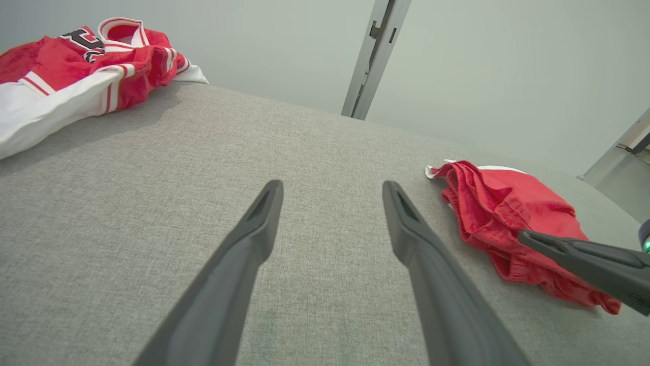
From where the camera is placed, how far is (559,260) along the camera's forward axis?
16.7cm

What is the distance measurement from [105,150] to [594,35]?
1081 millimetres

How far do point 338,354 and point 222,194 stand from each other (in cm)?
14.9

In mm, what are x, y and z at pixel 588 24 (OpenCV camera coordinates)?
(698, -399, 610)

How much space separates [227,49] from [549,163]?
1140 mm

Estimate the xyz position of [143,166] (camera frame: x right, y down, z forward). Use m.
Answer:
(-0.162, -0.007, 0.215)

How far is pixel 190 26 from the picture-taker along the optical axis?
57.6cm

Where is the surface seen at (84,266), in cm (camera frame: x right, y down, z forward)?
(-15.1, 5.8, 14.6)

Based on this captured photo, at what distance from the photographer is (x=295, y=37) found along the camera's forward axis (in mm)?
604

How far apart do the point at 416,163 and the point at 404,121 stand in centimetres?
46.3

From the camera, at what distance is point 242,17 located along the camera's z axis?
57.2 centimetres

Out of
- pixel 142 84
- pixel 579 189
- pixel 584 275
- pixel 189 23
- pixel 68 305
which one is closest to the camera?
pixel 68 305

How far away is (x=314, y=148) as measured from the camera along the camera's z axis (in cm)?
30.5

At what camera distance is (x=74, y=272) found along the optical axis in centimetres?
14.2

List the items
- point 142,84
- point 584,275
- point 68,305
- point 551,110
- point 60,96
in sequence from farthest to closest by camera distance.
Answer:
point 551,110, point 142,84, point 60,96, point 584,275, point 68,305

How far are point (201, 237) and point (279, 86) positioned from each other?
574 millimetres

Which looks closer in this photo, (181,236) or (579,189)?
(181,236)

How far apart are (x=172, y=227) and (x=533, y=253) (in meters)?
0.29

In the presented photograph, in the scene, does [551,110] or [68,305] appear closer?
[68,305]

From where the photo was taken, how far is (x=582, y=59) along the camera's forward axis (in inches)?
26.14

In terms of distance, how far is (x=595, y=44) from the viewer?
2.103 feet

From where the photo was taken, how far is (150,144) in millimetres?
239

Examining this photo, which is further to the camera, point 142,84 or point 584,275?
point 142,84
